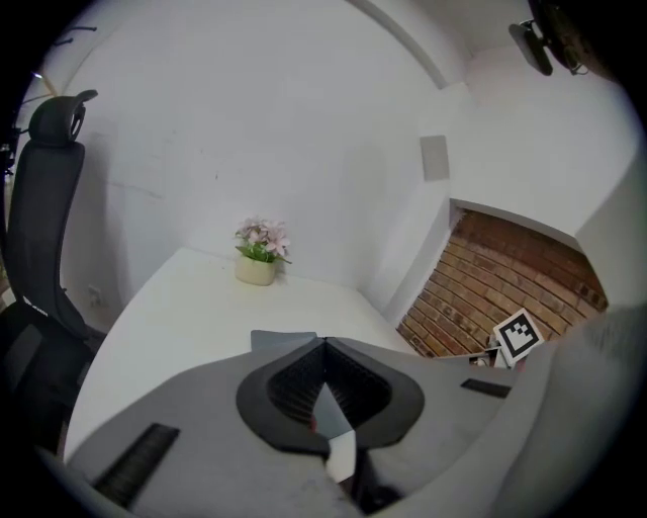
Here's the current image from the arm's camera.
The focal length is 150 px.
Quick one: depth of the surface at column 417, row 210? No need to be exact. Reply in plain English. Around 73 centimetres.
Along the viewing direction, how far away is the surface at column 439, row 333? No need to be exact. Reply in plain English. It's roughly 65 centimetres from the lens.
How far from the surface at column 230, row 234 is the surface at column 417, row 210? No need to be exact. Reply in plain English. That's roughly 88 centimetres.
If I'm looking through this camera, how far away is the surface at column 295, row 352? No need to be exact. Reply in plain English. Estimated at 8 centimetres.
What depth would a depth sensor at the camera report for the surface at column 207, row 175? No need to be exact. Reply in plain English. Estimated at 39 centimetres.
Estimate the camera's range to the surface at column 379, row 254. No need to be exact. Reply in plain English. Maybe 79 centimetres.
